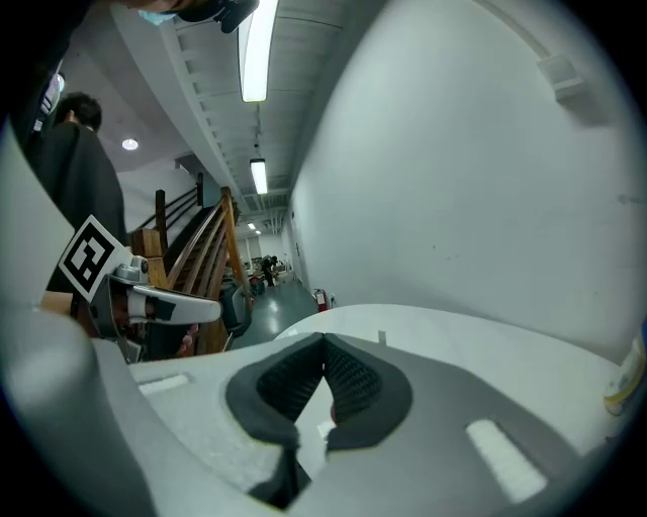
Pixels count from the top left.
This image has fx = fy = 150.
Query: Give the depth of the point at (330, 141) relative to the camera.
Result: about 107.9 centimeters
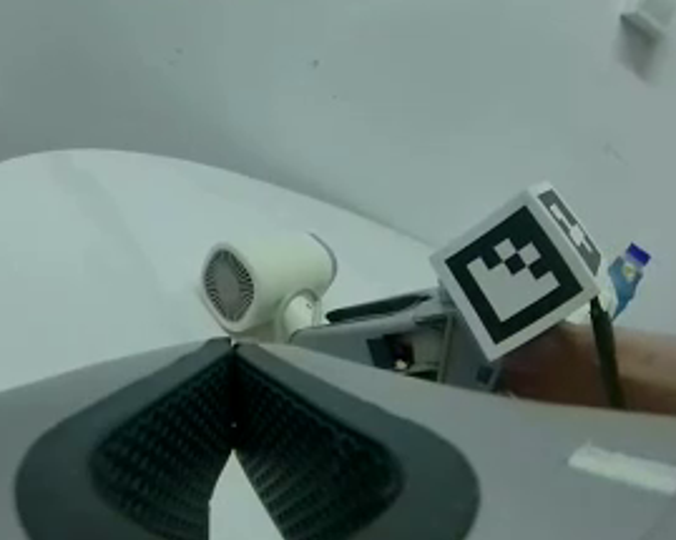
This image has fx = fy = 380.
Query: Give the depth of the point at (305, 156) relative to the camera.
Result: about 68.9 centimeters
